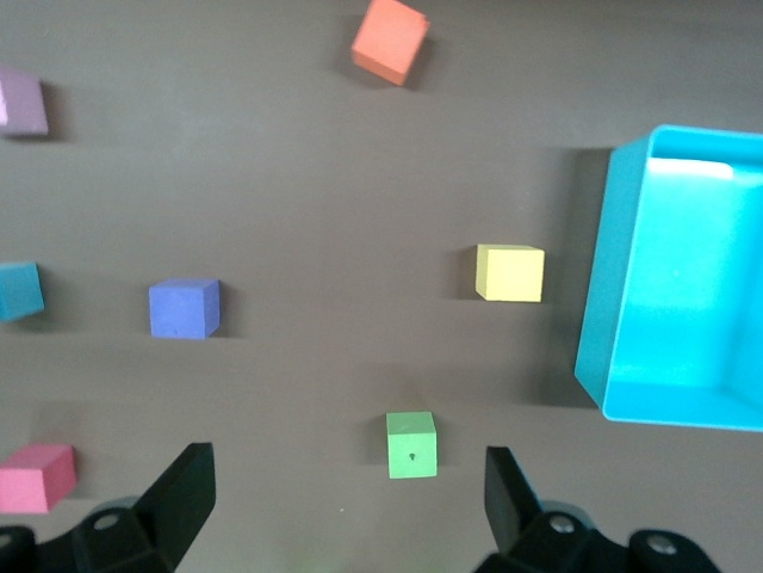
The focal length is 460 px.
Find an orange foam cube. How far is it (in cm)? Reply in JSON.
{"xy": [394, 30], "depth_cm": 48.3}
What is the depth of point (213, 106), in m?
0.542
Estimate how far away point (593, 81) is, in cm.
54.6
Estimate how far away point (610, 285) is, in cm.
52.7
